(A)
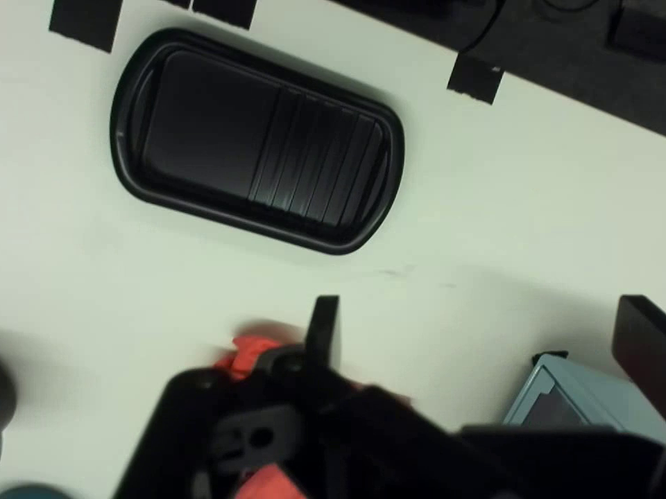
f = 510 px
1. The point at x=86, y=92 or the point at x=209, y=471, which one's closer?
The point at x=209, y=471
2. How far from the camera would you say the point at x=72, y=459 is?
0.584 m
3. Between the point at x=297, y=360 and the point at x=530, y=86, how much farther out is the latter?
0.358 m
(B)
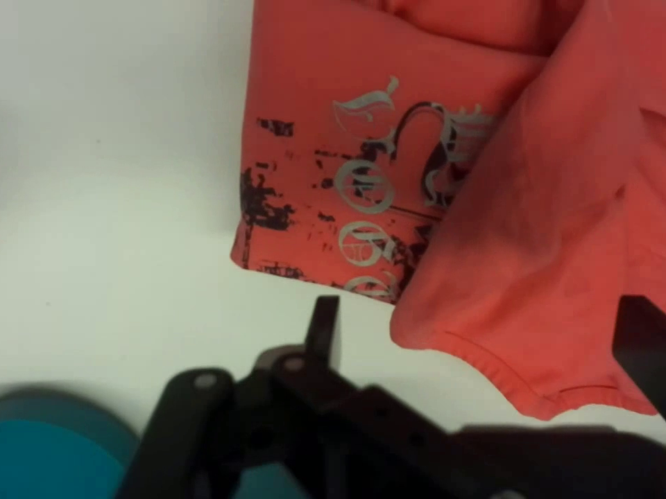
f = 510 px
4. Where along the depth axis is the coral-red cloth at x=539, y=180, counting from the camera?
0.190 m
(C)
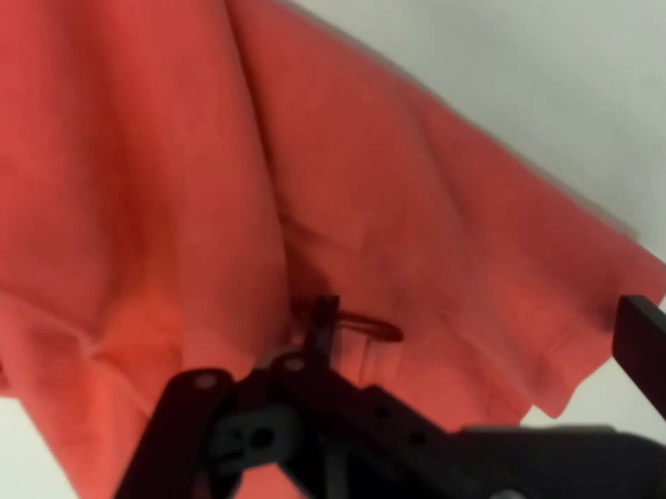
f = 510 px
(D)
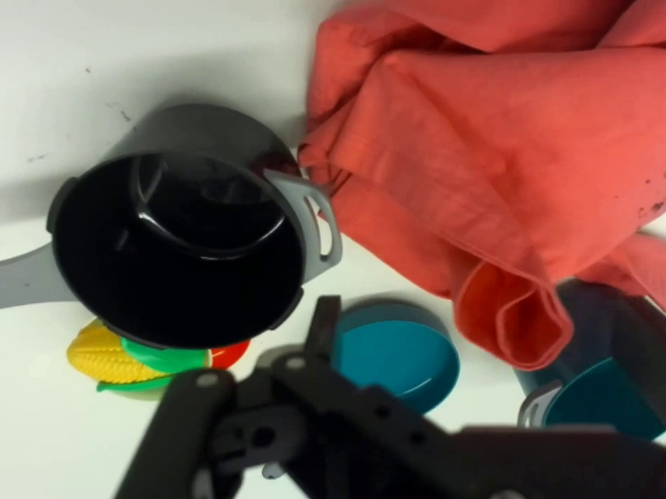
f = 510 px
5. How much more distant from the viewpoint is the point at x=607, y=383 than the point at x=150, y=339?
0.134 m
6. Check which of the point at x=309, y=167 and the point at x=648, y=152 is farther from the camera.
The point at x=309, y=167
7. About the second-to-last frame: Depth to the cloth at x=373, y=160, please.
0.147 m
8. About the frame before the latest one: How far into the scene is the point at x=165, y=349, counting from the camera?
0.160 m
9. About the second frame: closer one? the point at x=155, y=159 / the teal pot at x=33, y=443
The point at x=155, y=159
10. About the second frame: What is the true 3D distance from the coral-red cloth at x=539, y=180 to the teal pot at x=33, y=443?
0.317 m
